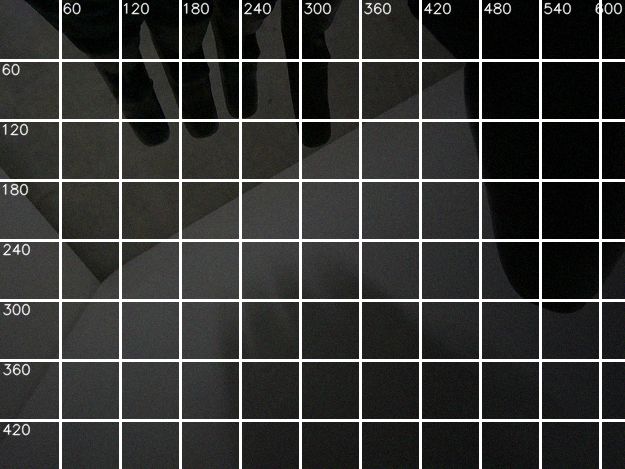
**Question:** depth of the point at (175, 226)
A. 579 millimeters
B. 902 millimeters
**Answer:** A

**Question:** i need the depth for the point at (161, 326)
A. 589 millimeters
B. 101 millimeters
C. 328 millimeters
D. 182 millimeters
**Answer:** C

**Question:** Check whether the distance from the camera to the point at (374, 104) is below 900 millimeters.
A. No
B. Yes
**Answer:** B

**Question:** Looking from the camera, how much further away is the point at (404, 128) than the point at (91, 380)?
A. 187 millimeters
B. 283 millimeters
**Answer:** A

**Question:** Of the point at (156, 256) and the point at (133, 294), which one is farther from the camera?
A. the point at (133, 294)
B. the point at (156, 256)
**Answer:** B

